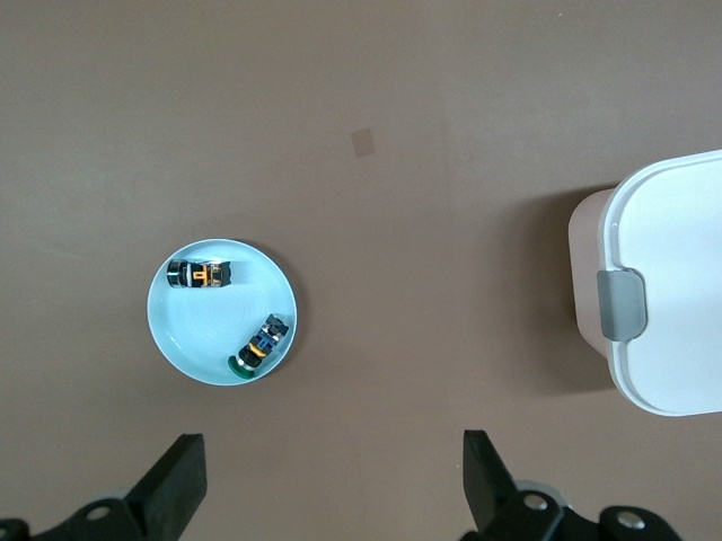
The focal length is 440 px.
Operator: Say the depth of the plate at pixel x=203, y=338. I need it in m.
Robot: 0.553 m
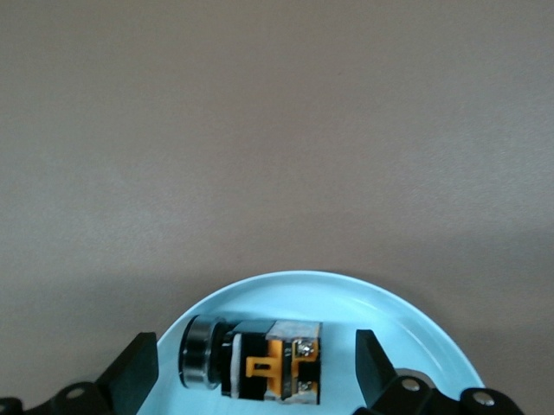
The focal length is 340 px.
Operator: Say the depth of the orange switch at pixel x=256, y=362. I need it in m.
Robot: 0.145 m
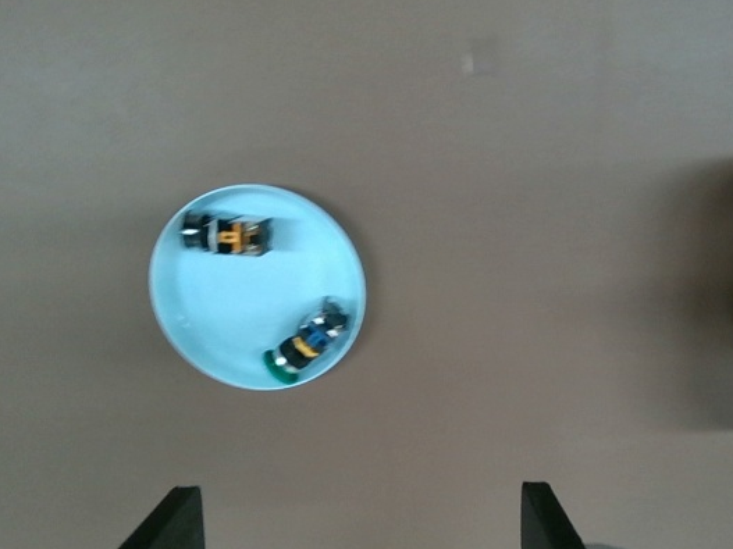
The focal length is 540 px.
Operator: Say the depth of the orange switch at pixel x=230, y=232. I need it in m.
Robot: 0.438 m
